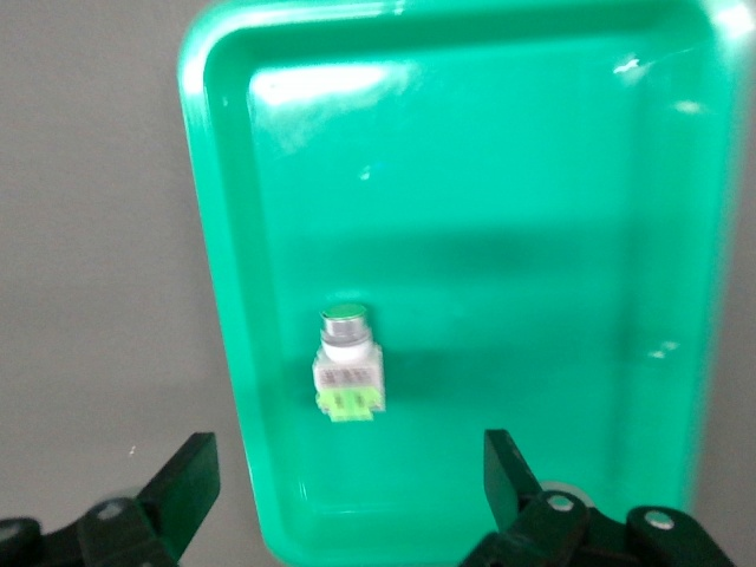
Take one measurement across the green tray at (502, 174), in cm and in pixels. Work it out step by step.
True span ≈ 27.2 cm
Opposite edges: (214, 283), (722, 283)
Span in the image = 722 - 214 = 508 px
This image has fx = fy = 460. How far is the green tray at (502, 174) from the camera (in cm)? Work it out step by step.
Distance = focal length × true span / span in the image = 460 × 27.2 / 508 = 24.6 cm
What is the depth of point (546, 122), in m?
0.248
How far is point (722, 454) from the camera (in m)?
0.309
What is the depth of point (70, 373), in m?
0.294
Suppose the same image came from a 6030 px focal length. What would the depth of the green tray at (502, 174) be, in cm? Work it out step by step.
Distance = focal length × true span / span in the image = 6030 × 27.2 / 508 = 322.9 cm
